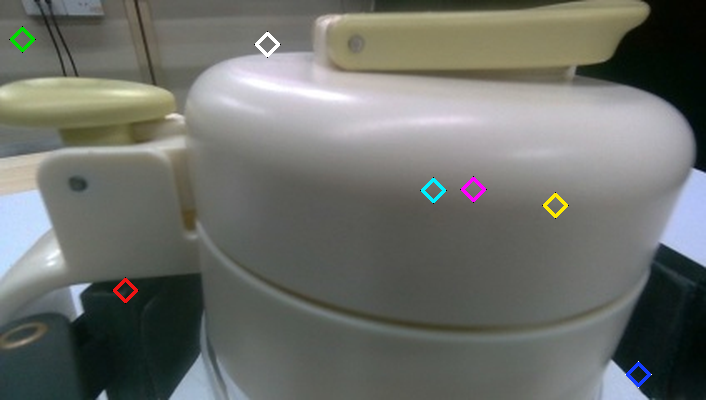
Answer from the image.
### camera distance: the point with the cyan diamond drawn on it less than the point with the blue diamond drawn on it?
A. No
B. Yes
B

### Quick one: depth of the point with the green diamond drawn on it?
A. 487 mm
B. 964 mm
B

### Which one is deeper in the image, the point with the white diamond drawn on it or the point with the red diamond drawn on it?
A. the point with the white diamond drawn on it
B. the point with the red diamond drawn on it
A

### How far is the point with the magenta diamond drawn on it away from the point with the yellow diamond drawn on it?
9 mm

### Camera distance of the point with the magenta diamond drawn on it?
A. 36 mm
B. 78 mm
A

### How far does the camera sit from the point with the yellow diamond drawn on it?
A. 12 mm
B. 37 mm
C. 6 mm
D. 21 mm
B

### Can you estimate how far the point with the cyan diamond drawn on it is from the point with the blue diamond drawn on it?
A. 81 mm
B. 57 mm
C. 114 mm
B

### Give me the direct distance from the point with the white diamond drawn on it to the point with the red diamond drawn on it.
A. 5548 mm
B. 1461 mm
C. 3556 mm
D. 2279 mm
B

